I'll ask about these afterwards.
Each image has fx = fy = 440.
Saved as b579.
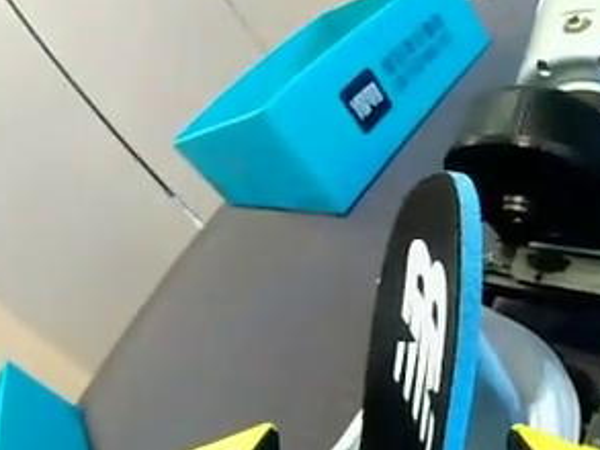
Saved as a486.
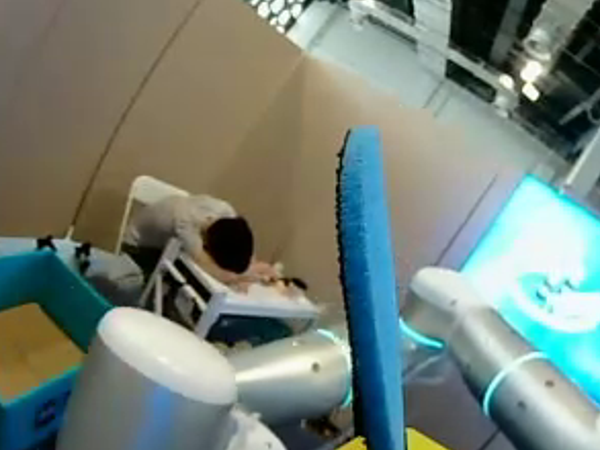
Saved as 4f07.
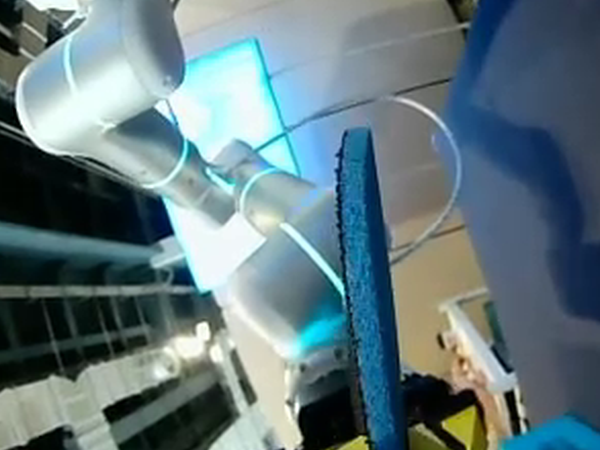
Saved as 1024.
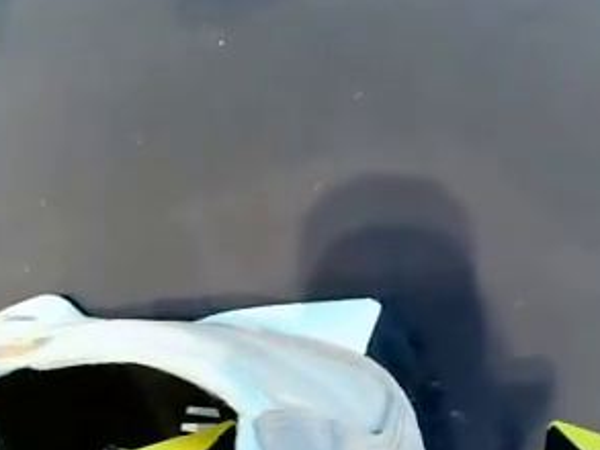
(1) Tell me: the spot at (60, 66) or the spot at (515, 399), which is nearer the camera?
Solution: The spot at (515, 399)
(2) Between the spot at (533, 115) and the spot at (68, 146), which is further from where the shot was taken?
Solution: The spot at (68, 146)
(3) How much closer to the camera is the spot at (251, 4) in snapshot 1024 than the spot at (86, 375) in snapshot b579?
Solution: 145.2 centimetres
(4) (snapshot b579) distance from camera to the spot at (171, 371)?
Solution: 45.6 centimetres
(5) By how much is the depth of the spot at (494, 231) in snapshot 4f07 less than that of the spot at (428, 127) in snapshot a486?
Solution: 151.8 centimetres
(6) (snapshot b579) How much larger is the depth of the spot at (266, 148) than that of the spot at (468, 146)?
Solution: 29.5 centimetres
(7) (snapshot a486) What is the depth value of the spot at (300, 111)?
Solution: 265.4 centimetres
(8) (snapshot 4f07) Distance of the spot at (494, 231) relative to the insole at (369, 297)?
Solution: 77.0 centimetres
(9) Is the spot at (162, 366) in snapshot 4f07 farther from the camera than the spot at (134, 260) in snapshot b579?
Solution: Yes
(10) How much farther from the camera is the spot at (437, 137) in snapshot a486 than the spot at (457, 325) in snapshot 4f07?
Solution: 40.0 centimetres
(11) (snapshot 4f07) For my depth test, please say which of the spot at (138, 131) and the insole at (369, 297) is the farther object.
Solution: The spot at (138, 131)
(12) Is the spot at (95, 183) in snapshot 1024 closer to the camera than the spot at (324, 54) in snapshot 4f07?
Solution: Yes
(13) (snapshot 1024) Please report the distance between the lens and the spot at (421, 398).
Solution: 15.3 centimetres
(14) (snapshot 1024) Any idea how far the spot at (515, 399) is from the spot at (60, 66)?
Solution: 29.7 centimetres
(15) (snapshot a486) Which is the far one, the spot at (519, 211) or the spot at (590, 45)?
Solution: The spot at (590, 45)
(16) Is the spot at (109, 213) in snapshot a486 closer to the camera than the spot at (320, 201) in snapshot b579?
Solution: No
